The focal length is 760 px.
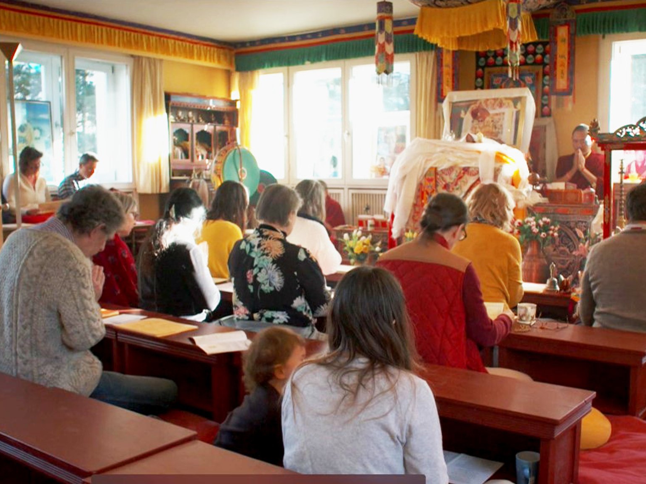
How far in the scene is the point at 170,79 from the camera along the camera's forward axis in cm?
952

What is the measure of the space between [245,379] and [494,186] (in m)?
1.84

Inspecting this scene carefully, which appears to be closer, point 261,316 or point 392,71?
point 261,316

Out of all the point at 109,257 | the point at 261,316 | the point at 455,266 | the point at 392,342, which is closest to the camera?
the point at 392,342

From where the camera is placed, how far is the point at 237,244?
3362mm

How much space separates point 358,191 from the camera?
941cm

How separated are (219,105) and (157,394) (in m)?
7.38

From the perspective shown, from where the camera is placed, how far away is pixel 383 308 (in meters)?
1.66

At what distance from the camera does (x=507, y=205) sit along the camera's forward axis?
12.0ft

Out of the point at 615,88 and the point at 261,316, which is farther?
the point at 615,88

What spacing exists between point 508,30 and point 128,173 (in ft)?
17.3

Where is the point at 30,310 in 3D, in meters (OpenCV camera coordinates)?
(-0.94, 0.22, 2.44)

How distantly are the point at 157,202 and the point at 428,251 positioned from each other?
24.1 feet

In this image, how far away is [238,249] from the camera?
11.0ft

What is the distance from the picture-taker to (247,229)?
9.04 meters

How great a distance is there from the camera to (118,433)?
80.5 inches

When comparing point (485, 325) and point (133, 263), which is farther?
point (133, 263)

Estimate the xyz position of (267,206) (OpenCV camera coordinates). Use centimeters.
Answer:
(-24, -16, 331)

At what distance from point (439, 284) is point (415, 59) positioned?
651 centimetres

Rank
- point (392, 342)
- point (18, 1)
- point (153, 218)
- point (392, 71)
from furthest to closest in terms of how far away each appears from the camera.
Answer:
point (153, 218) > point (18, 1) > point (392, 71) > point (392, 342)

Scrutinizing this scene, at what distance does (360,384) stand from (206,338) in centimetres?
163

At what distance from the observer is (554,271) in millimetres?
4933

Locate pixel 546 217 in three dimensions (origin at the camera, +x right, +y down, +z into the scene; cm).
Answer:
(148, -16, 505)
